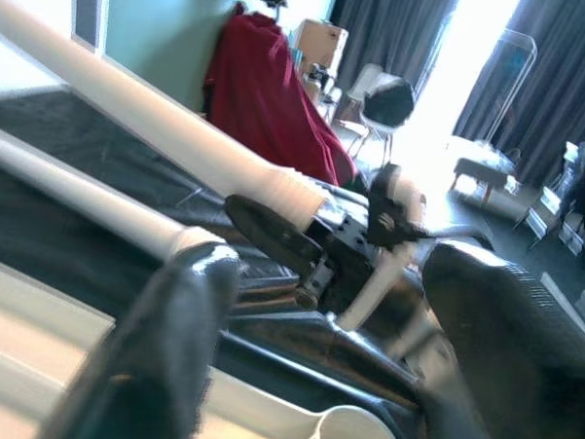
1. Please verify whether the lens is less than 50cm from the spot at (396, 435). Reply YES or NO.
YES
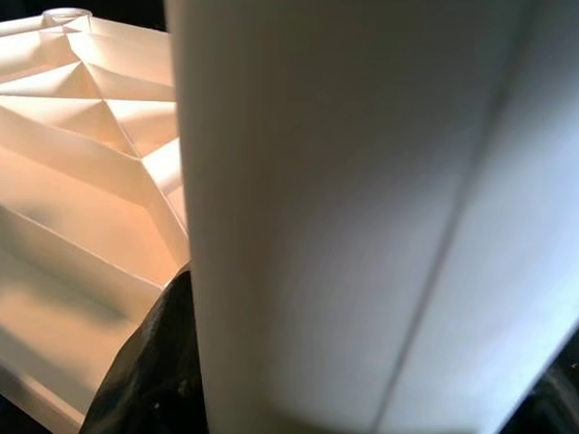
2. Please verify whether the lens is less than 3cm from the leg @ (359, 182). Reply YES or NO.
NO
